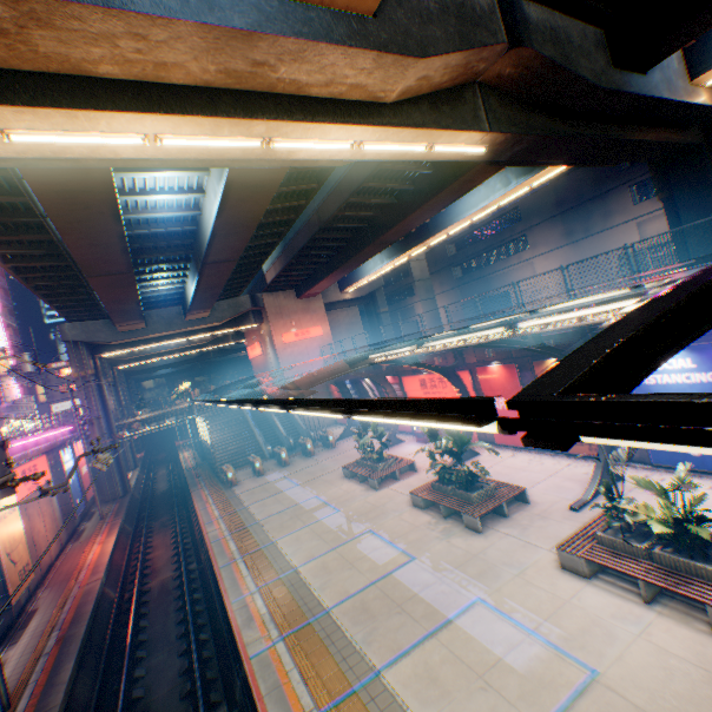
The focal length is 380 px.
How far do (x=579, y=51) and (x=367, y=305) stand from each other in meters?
36.1

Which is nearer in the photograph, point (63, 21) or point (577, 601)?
point (63, 21)

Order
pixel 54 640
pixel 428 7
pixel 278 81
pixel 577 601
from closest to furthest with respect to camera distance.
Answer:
pixel 278 81 → pixel 428 7 → pixel 577 601 → pixel 54 640

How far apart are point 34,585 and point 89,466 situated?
35.7ft

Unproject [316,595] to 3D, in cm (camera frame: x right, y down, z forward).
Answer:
(-126, 752, 1199)

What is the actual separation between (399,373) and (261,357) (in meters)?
22.2

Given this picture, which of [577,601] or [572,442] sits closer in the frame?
[572,442]

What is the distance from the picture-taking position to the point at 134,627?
14.6m

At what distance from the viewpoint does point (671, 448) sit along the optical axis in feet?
5.37

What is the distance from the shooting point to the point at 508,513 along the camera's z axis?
1398 centimetres

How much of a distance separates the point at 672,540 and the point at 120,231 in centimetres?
1957

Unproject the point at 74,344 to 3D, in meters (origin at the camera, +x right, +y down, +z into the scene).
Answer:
(-23.84, -0.97, 31.38)

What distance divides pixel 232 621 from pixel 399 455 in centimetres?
1401

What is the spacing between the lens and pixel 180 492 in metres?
33.5

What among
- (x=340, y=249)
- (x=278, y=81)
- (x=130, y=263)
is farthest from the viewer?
(x=340, y=249)

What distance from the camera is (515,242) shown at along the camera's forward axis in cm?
4152

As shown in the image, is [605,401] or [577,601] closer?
[605,401]

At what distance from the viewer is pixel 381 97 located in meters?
9.18

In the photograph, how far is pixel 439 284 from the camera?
170 feet

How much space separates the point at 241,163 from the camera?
34.1 ft

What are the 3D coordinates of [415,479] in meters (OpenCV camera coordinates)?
(3.01, 6.26, 19.44)

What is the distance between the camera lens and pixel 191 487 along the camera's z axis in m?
29.3

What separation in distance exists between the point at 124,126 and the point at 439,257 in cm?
4703
